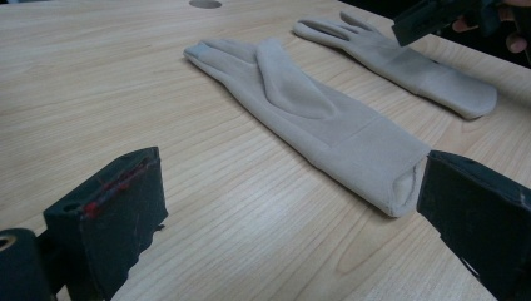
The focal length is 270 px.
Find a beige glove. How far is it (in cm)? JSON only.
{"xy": [430, 79], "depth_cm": 28.4}
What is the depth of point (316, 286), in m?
0.126
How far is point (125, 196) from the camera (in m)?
0.067
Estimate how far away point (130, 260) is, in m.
0.071
